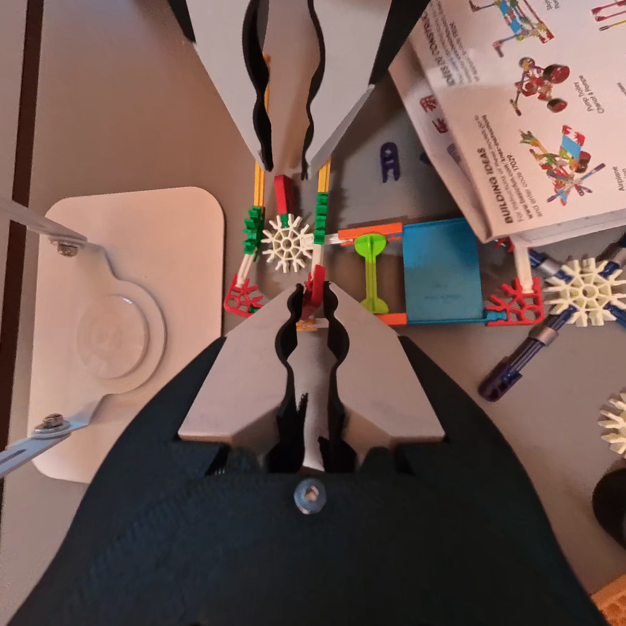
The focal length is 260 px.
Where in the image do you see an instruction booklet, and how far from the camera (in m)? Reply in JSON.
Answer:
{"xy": [525, 118], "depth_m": 0.134}

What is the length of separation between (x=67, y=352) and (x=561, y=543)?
0.356m

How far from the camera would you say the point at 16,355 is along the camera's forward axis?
226mm

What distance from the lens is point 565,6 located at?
0.136m

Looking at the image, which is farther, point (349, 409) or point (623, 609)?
point (623, 609)

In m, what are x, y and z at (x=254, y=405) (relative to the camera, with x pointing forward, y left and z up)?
(0.070, 0.016, -0.025)

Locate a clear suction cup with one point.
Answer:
(128, 321)

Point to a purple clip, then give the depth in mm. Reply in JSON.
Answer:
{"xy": [389, 162], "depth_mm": 173}

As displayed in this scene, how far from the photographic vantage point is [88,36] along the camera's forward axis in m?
0.226

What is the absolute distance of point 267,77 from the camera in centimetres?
11.6

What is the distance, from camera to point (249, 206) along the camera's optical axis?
192mm

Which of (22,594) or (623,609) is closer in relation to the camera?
(623,609)

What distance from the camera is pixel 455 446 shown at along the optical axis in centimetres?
6.1

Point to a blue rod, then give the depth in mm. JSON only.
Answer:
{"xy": [514, 365], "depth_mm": 150}

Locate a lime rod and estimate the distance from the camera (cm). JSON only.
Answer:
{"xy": [371, 271], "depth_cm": 15.6}

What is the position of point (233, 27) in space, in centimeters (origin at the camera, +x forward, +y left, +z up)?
(9.1, 2.8, 10.0)

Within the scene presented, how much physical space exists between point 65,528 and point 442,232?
35.2 centimetres

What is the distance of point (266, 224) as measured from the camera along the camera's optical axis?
0.187 metres

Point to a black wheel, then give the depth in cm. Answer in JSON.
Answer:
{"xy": [609, 501], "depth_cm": 13.7}

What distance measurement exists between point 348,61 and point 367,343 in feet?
0.336

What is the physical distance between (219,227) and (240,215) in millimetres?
18

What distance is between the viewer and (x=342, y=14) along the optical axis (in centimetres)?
8.5

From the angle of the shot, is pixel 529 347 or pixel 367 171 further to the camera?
pixel 367 171
